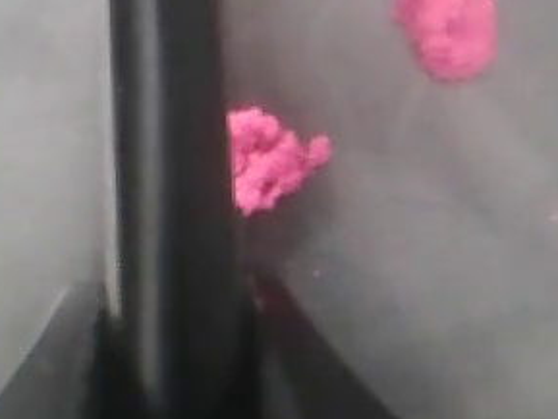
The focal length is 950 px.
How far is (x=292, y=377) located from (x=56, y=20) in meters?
0.064

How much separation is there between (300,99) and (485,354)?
44mm

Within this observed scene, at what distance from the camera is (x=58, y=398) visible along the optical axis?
0.314 feet

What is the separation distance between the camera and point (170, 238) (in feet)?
0.364

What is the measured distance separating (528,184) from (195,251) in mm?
52

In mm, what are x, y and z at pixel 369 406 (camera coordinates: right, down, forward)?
(8, 18, 93)

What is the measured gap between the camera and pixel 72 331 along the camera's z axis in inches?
4.41

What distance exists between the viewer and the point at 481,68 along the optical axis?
137 millimetres

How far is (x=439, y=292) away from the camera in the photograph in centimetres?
13.9

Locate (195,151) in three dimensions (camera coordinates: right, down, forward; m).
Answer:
(-0.010, -0.007, 0.114)

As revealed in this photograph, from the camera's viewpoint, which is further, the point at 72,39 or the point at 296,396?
the point at 72,39

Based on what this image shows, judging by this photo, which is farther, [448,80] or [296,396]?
[448,80]

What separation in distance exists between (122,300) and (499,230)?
0.056 m

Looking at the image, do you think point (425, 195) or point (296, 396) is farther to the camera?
point (425, 195)

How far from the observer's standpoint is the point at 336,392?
9.6cm

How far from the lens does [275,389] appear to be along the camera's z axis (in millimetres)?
98

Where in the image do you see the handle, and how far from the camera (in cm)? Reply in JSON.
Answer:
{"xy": [153, 58], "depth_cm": 11.5}

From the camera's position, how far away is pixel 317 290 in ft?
0.450
